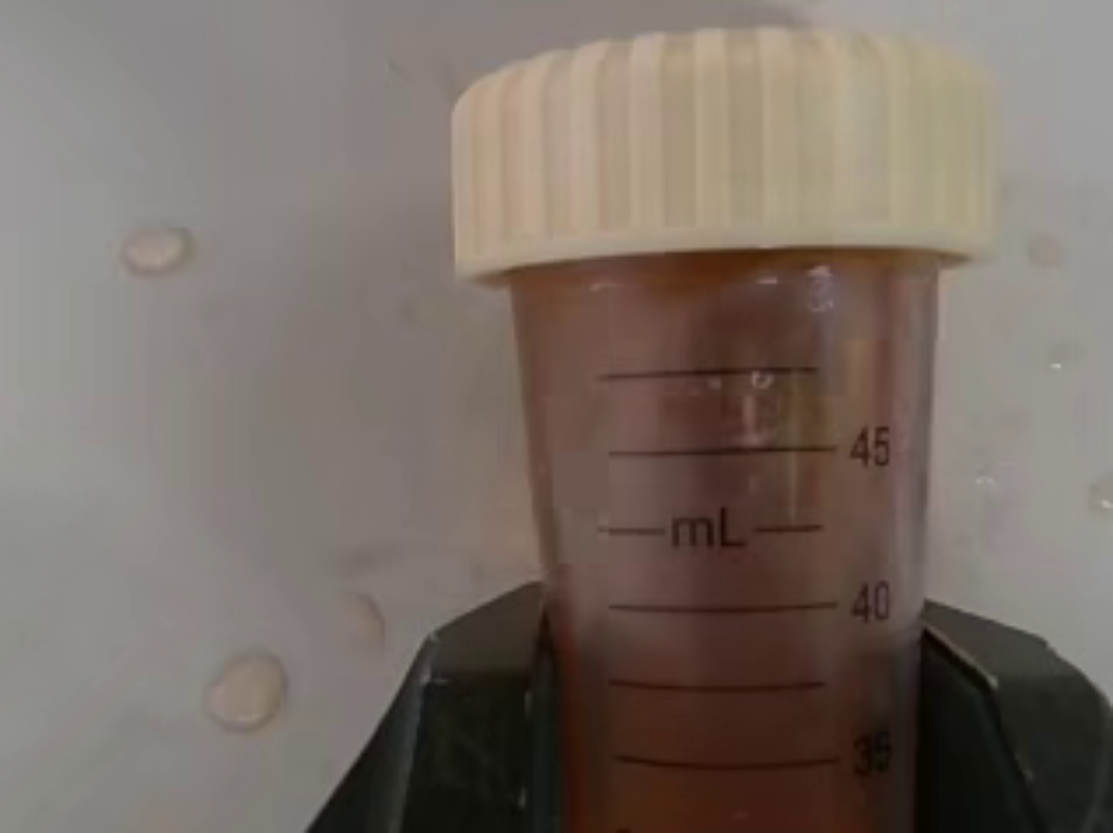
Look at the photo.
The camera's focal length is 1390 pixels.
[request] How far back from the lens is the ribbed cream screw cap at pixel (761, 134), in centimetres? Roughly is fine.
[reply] It's 8 centimetres away.
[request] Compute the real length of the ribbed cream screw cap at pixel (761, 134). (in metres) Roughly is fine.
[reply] Around 0.03 metres long.
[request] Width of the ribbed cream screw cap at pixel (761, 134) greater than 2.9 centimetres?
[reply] No
